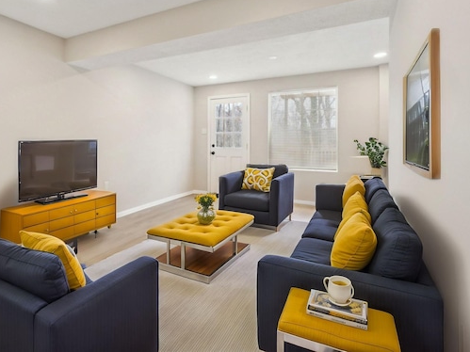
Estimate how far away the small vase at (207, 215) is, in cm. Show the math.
Edges: (196, 215), (215, 215)
Actual size ≈ 19.6 cm
Size in the image = 215 − 196 = 19 px
Focal length ≈ 290 px
Distance from the camera = focal length × actual size / size in the image = 290 × 19.6 / 19 = 299.2 cm
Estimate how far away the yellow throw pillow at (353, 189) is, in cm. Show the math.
Edges: (357, 175), (342, 207)
Actual size ≈ 35.2 cm
Size in the image = √((357 − 342)² + (207 − 175)²) = 35 px
Distance from the camera = focal length × actual size / size in the image = 290 × 35.2 / 35 = 291.7 cm
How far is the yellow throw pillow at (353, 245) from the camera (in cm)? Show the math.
Edges: (357, 212), (357, 270)
Actual size ≈ 30.1 cm
Size in the image = 270 − 212 = 58 px
Distance from the camera = focal length × actual size / size in the image = 290 × 30.1 / 58 = 150.5 cm
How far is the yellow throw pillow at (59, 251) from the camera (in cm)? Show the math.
Edges: (21, 230), (83, 286)
Actual size ≈ 38.3 cm
Size in the image = √((83 − 21)² + (286 − 230)²) = 84 px
Distance from the camera = focal length × actual size / size in the image = 290 × 38.3 / 84 = 132.2 cm
